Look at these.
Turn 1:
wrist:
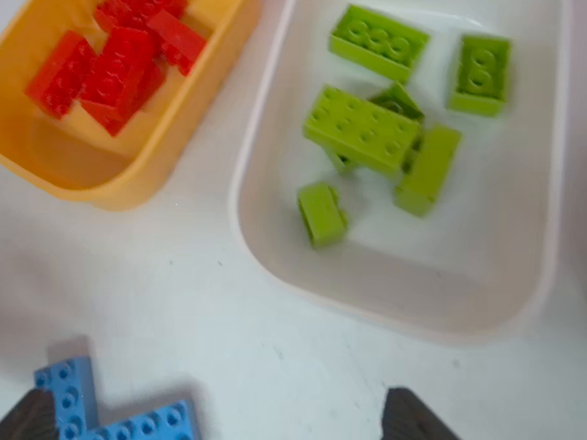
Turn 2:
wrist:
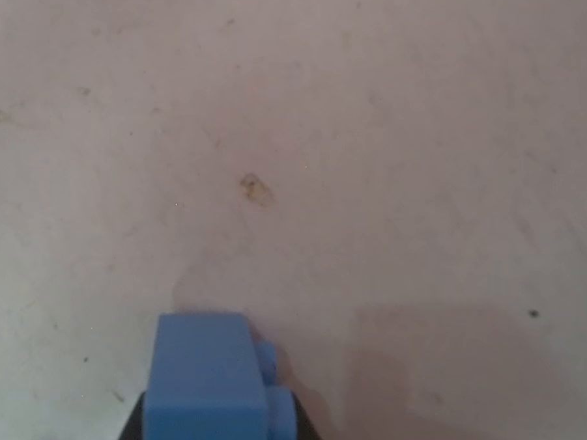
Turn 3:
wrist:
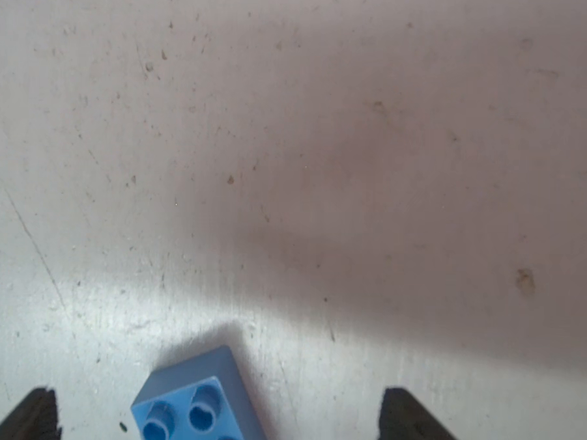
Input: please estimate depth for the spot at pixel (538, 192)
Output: 14.3 cm.
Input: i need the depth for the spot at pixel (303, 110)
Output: 13.9 cm.
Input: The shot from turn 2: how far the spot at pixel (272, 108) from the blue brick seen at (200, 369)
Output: 5.0 cm.
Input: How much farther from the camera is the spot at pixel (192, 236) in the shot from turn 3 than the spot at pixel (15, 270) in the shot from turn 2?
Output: 4.7 cm.
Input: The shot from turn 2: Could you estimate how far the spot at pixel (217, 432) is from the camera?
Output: 7.0 cm.
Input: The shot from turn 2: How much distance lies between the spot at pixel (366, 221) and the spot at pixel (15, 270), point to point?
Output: 8.4 cm.
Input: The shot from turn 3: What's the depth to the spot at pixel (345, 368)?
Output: 15.5 cm.
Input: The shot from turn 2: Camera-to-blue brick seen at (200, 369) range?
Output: 7.8 cm.
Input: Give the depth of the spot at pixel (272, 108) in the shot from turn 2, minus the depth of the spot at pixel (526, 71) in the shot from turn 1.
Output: -21.2 cm.
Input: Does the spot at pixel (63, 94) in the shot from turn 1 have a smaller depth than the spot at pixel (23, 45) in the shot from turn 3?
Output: No.
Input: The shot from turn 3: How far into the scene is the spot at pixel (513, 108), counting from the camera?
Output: 13.8 cm.
